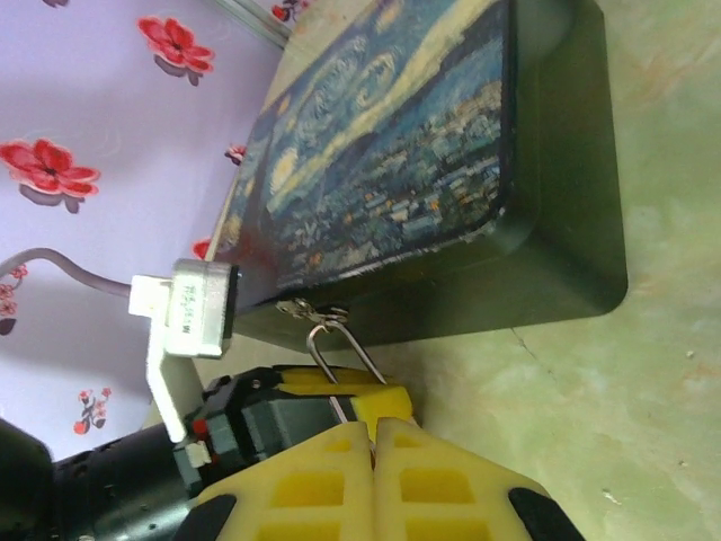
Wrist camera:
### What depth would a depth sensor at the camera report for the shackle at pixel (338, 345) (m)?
0.297 metres

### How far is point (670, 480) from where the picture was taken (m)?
0.139 metres

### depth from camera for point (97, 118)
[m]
0.636 metres

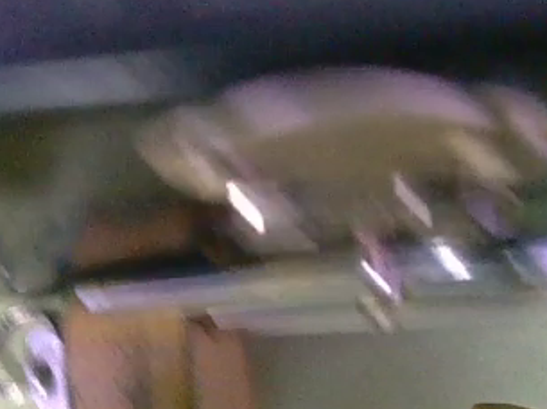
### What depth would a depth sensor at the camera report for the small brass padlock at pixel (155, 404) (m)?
0.091 metres

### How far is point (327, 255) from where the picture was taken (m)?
0.073 metres

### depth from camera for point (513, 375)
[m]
0.108 metres

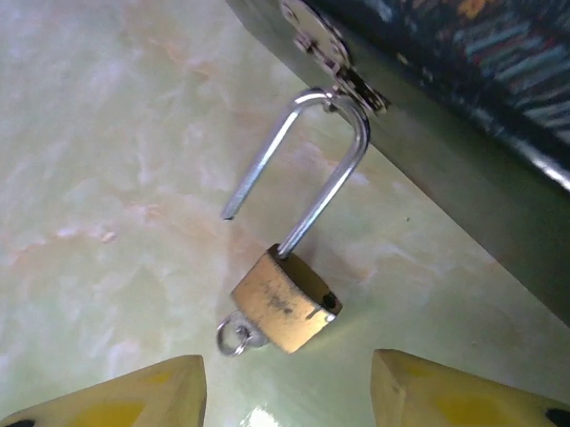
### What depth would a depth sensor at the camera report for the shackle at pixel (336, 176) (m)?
0.114 metres

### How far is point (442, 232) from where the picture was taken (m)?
0.136 metres

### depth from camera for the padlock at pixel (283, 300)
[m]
0.129 metres

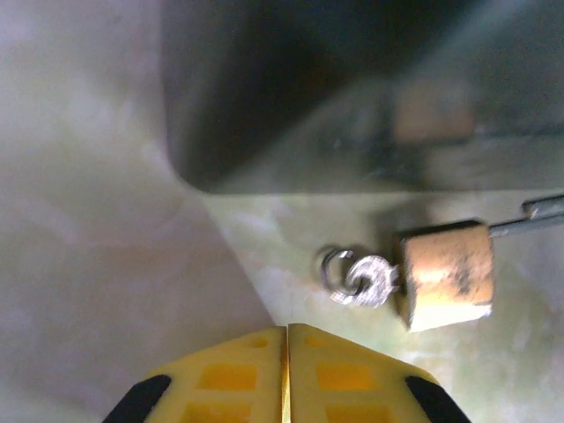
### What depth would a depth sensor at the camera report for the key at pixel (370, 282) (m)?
0.104 metres

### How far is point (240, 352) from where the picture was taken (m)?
0.072 metres

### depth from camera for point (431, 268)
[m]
0.096 metres

